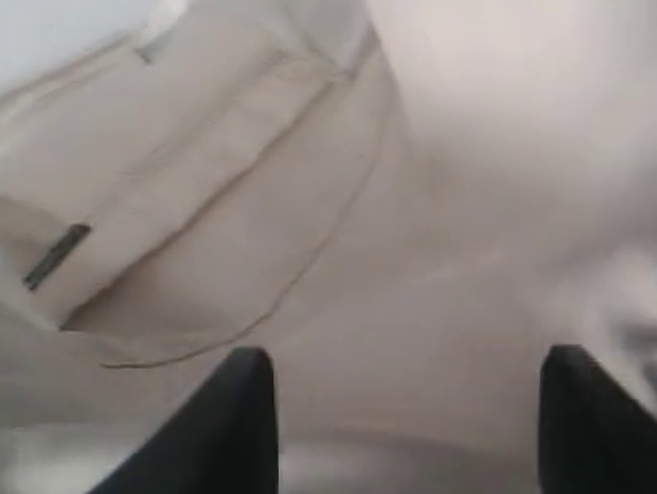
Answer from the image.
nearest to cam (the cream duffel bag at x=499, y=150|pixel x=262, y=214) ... The cream duffel bag at x=499, y=150
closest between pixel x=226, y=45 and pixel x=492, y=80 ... Pixel x=492, y=80
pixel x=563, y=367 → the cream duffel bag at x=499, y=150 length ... 22.1 cm
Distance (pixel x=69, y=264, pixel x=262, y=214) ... 9.0 cm
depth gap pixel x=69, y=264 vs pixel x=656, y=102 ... 15.3 cm
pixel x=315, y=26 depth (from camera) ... 41.7 cm
